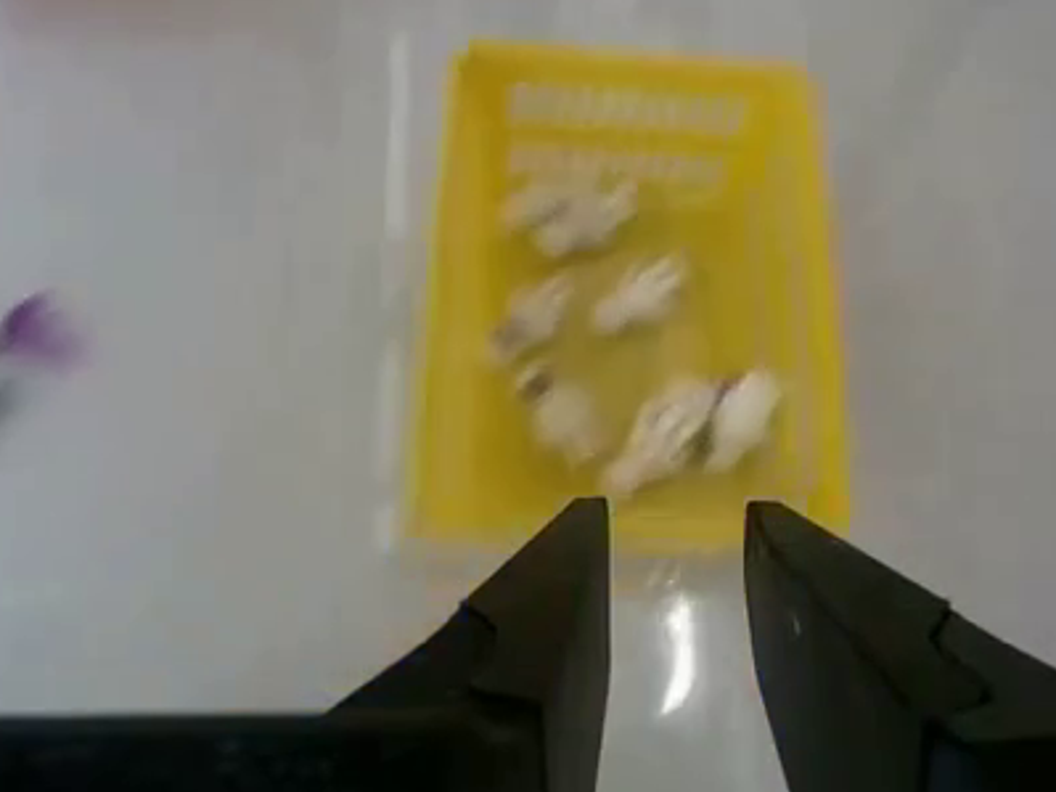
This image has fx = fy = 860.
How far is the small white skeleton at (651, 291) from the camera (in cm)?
29.0
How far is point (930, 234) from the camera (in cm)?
31.7
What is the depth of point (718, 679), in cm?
25.3
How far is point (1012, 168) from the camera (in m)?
0.332
